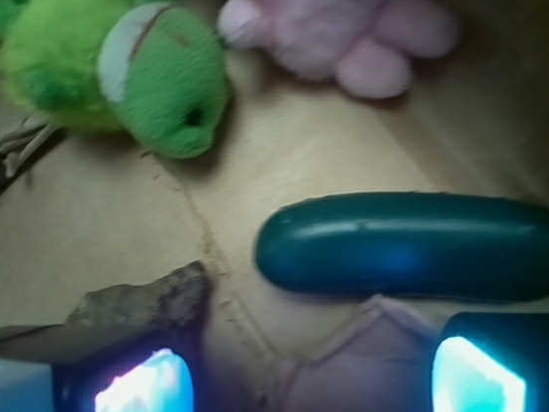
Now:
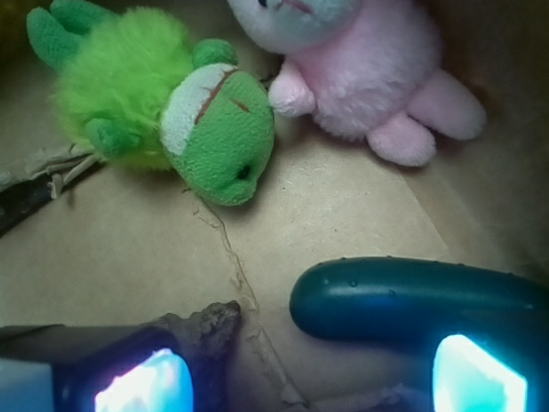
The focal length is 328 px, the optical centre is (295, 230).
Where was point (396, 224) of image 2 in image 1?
[372, 166]
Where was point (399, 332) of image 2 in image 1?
[378, 274]
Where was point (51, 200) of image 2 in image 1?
[10, 182]
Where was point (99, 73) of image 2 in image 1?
[33, 27]
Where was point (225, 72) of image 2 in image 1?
[160, 8]
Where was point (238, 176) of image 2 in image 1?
[187, 121]
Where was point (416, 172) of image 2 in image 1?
[392, 108]
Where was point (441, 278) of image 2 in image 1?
[422, 209]
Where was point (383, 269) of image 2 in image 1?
[354, 205]
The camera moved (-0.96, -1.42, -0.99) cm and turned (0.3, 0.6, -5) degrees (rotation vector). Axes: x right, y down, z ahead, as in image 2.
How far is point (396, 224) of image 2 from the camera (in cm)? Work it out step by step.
Same point in image 1: (372, 166)
Lens distortion: small
Without the rotation = (372, 166) rotated by (-0.3, -0.6, 5) degrees = (374, 175)
Shift in y = 175 − 224 = -49 px
Pixels from centre = 175 − 230 = -55 px
Depth = (focal length × move down − pixels from centre × move ahead) ÷ shift = (328 × (-1.42) − (-55) × (-0.99)) ÷ (-49) = (-465.76 − 54.45) ÷ (-49) = -520.21 ÷ (-49) = 10.6 cm
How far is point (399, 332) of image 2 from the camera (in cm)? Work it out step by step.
Same point in image 1: (378, 274)
Lens distortion: small
Without the rotation = (378, 274) rotated by (-0.3, -0.6, 5) degrees = (370, 283)
Shift in y = 283 − 332 = -49 px
Pixels from centre = 283 − 230 = 53 px
Depth = (focal length × move down − pixels from centre × move ahead) ÷ shift = (328 × (-1.42) − 53 × (-0.99)) ÷ (-49) = (-465.76 − (-52.47)) ÷ (-49) = -413.29 ÷ (-49) = 8.4 cm
